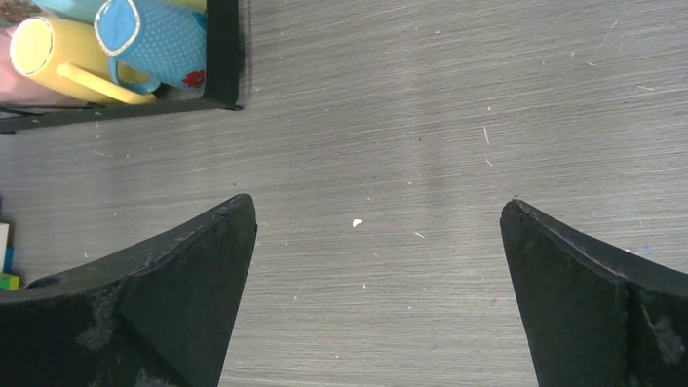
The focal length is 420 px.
Holding the gripper still, which way must the light blue cup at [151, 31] be shifted, right or left as the camera sees it, to end up at the gripper?
right
If the gripper swept sideways toward the light blue cup, which of its sides, left or right, would the gripper reach last, as seen from the camera?
left
